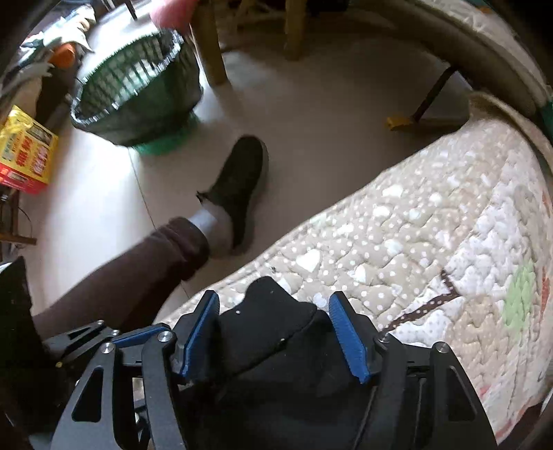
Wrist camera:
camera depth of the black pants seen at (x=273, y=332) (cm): 9.8
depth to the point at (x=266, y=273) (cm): 14.7
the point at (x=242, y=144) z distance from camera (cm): 39.3
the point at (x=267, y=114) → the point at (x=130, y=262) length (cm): 44.6
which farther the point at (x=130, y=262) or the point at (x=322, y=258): point at (x=130, y=262)
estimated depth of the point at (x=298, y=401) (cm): 7.9
